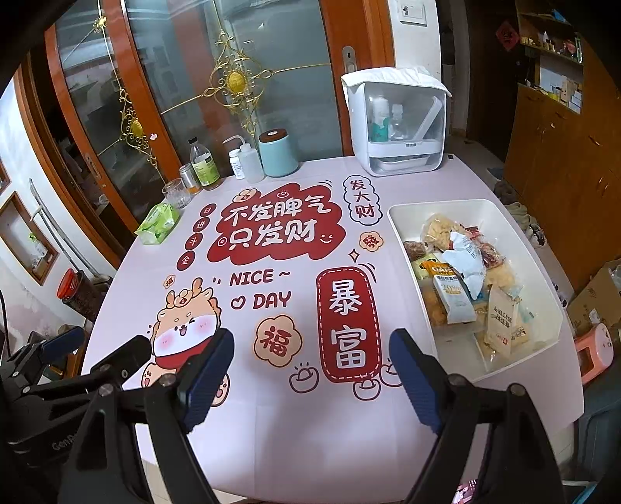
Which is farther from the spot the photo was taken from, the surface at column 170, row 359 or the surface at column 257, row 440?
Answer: The surface at column 170, row 359.
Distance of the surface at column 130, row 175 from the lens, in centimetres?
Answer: About 79.8 centimetres.
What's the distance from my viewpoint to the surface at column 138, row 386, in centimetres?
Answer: About 33.5 centimetres.
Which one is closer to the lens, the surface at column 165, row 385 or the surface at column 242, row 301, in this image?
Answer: The surface at column 165, row 385.
